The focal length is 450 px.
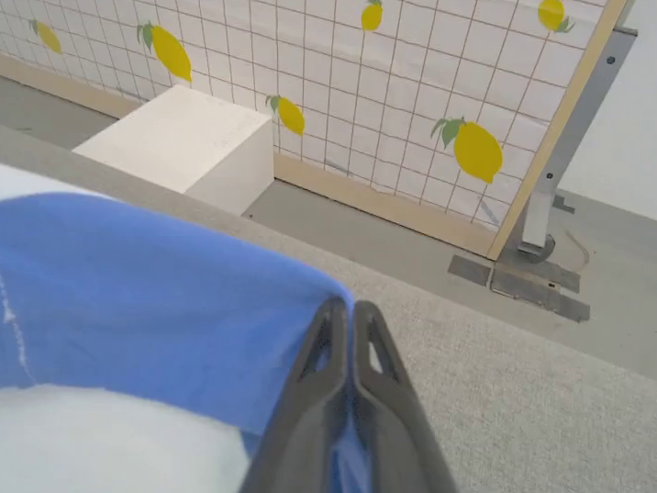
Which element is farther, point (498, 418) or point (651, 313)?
point (651, 313)

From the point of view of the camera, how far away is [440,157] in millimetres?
747

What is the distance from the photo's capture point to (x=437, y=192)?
79.1 centimetres

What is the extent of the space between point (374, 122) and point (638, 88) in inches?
16.34

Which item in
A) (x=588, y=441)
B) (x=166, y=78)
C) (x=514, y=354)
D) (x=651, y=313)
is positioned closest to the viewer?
(x=588, y=441)

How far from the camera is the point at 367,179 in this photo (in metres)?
0.848

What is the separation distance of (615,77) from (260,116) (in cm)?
59.6

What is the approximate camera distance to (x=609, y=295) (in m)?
0.790

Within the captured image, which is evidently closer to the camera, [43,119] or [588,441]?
[588,441]

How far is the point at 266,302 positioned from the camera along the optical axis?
0.404 ft

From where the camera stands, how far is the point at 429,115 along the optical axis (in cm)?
71.2

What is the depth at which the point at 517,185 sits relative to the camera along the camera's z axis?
71.6 centimetres

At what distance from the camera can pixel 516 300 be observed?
0.766 m

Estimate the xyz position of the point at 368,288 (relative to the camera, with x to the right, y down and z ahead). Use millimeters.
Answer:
(27, 29, 306)

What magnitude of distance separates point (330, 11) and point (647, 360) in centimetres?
73.1

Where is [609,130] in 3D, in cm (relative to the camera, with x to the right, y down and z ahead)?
(47.6, -19.6, 76.1)

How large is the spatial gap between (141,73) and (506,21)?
0.712 metres

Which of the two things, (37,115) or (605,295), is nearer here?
(605,295)

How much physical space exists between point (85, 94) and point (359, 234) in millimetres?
737

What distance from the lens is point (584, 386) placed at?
10.50 inches

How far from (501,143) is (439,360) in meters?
0.518

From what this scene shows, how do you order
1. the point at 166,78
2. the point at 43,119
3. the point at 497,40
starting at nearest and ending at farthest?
the point at 497,40, the point at 166,78, the point at 43,119

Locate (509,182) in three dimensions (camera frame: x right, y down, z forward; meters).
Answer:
(0.288, -0.101, 0.718)
